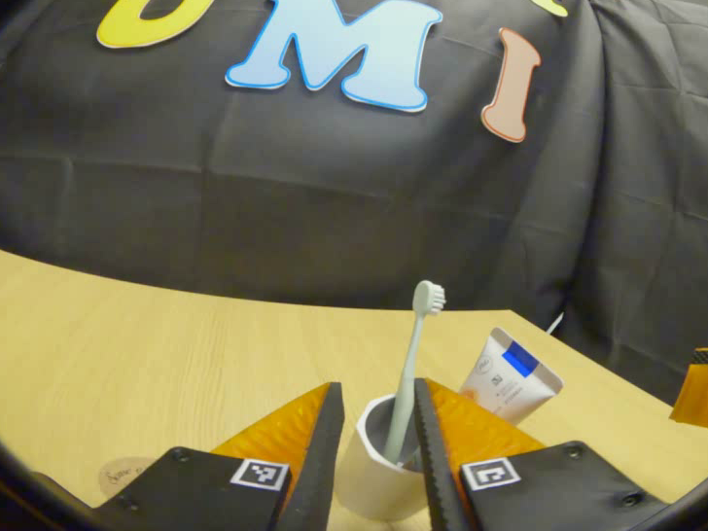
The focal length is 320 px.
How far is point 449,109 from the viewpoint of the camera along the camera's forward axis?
55.7 centimetres

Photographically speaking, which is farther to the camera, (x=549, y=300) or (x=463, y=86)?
(x=549, y=300)

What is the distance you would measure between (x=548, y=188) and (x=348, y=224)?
1.804ft

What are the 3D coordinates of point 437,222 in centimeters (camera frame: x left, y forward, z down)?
(-17.8, 64.2, -10.4)

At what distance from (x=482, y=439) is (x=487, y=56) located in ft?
2.648

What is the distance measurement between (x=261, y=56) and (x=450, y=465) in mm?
680

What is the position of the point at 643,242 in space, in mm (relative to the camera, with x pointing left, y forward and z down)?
(-761, 554, -49)

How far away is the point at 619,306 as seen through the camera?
2.001 ft

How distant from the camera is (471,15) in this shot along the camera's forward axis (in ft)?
1.554

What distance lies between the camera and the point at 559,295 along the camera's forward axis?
2.693 ft

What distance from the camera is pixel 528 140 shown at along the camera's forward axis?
629mm

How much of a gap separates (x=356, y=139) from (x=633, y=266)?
0.799 meters

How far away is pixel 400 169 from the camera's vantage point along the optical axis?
58.3cm

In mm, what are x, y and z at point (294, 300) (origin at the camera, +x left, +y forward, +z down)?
(122, 624, 83)

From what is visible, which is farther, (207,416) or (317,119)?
(317,119)

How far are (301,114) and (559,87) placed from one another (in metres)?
0.724

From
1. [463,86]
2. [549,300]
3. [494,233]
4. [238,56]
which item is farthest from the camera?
[549,300]

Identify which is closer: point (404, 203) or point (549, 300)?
point (404, 203)

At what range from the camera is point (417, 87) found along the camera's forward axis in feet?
1.725

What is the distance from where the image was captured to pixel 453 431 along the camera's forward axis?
0.304 ft

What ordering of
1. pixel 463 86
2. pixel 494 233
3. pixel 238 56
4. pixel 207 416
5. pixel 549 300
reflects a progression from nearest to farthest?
pixel 207 416
pixel 238 56
pixel 463 86
pixel 494 233
pixel 549 300

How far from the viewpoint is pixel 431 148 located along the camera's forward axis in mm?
582

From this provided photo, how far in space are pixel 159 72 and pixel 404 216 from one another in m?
0.622
